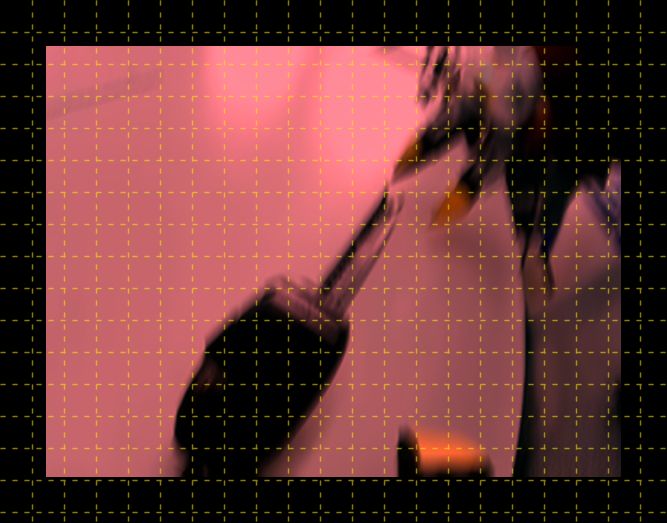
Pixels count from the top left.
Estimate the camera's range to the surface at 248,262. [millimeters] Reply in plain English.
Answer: Roughly 268 mm from the viewpoint.
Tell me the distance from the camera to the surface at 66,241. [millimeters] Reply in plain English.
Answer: Depth: 206 mm.
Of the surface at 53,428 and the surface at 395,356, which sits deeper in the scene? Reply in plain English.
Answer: The more distant is the surface at 395,356.
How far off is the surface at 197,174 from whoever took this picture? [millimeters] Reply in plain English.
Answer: I'd estimate 320 mm.
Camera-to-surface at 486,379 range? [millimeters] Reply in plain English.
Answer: Roughly 294 mm from the viewpoint.
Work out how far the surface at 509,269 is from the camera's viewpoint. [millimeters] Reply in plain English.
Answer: 463 mm from the camera.
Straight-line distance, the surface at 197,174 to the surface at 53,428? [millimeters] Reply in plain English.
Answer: They're about 253 mm apart.
